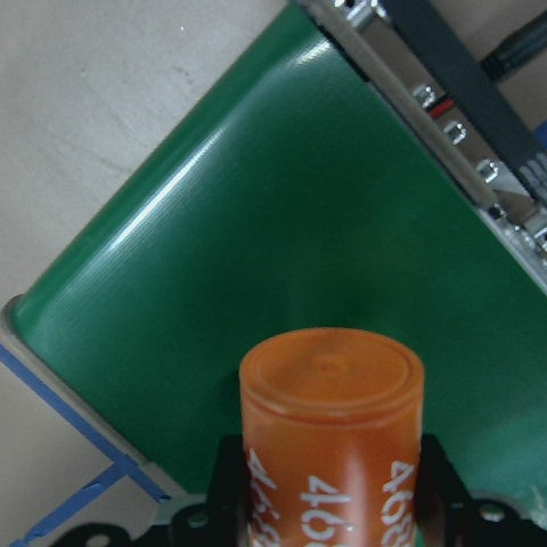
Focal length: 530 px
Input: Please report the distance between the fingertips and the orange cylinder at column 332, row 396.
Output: The orange cylinder at column 332, row 396 sits 4.8 cm from the gripper's fingertips.
